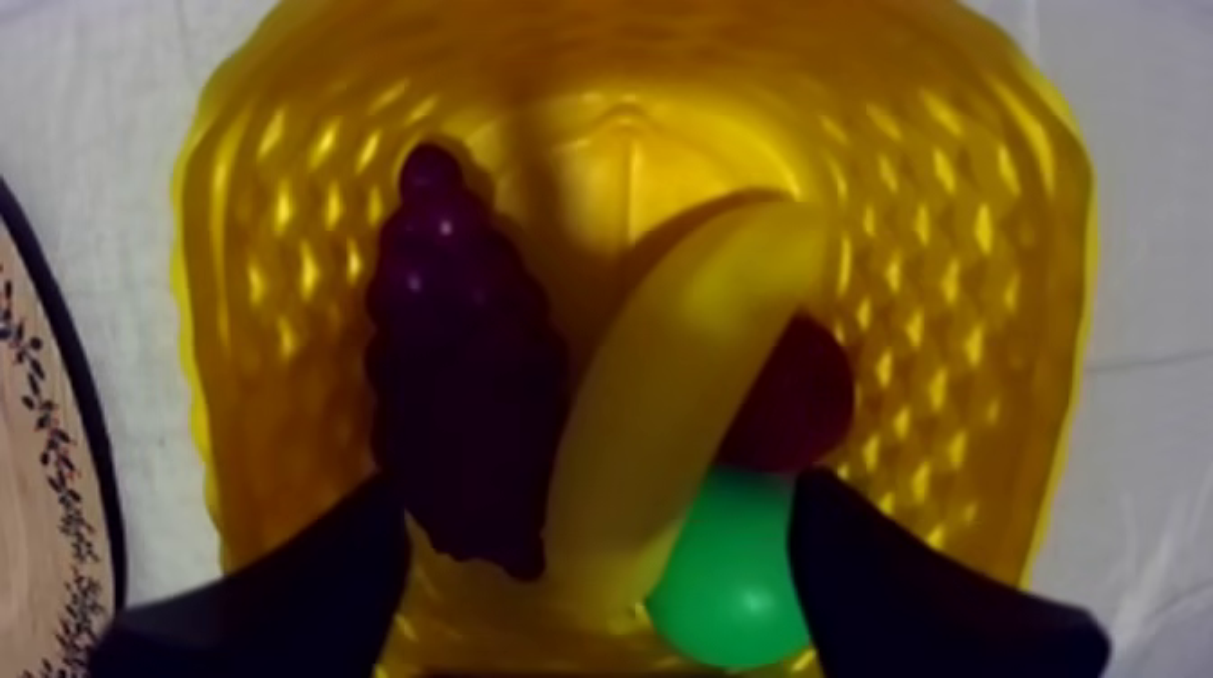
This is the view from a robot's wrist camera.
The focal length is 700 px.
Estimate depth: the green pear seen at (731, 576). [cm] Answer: 19 cm
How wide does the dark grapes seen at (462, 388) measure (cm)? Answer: 5 cm
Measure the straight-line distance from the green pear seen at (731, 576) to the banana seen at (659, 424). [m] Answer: 0.05 m
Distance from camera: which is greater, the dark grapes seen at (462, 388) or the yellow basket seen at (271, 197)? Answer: The dark grapes
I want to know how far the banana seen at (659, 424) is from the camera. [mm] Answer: 170 mm
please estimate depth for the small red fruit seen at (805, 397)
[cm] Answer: 19 cm
